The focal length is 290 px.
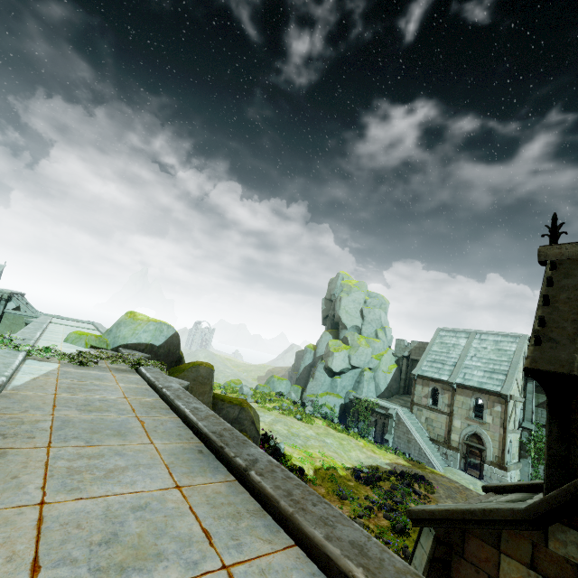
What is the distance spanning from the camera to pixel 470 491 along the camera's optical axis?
21797mm

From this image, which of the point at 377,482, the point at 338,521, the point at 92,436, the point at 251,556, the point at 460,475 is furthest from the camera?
the point at 460,475

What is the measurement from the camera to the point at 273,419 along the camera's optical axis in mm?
25375

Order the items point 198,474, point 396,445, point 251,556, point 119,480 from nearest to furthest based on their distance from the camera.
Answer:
point 251,556 → point 119,480 → point 198,474 → point 396,445

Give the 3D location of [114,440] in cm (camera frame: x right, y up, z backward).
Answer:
(-263, -227, -434)

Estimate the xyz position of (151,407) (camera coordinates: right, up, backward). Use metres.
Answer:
(-2.98, -2.57, -6.25)

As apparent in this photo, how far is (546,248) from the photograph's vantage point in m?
7.06

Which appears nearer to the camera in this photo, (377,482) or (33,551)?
(33,551)

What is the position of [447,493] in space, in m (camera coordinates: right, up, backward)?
(11.23, -14.50, -20.48)

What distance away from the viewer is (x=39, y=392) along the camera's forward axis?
5.71 metres

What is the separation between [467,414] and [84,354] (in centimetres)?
3046

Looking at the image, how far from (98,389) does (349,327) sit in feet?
120

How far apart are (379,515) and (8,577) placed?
18333 mm

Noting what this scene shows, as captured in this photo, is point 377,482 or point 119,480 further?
point 377,482

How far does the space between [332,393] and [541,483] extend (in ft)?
98.1

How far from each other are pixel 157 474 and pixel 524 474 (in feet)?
112

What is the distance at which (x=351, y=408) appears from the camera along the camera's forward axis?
35250 mm

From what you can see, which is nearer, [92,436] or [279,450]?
[92,436]

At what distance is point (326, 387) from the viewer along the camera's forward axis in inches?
1438

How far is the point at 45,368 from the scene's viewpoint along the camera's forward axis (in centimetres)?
758

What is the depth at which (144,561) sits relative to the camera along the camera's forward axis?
2330mm

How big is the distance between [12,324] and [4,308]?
1252 millimetres

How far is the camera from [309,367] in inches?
1703
